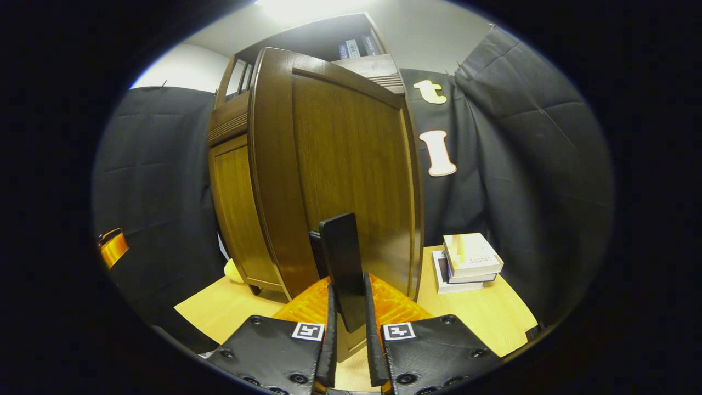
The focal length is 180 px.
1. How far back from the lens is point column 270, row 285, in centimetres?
44.8 cm
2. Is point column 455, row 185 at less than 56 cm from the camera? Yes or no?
no
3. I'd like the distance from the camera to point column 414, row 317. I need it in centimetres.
6.9 cm
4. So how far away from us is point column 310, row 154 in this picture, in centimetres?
14.7 cm
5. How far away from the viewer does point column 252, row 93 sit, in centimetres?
9.4 cm
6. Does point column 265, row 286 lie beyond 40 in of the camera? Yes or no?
no
